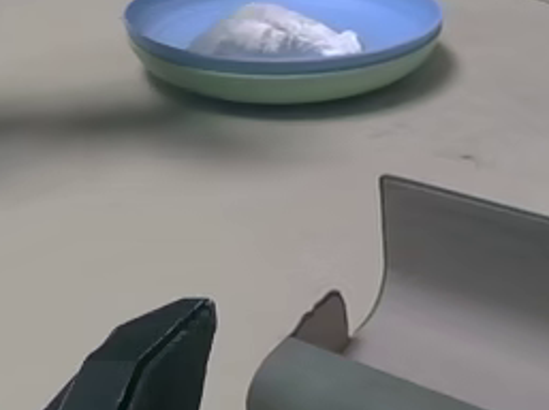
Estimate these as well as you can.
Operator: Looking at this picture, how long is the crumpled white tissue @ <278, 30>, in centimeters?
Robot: Around 7.9 cm long.
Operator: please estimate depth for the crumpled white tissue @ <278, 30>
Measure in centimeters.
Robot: Depth: 44.7 cm.
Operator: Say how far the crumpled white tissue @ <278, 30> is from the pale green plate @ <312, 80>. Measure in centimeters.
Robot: It's about 3.5 cm.
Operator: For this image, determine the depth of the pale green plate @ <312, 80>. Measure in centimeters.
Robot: I'd say 43.8 cm.
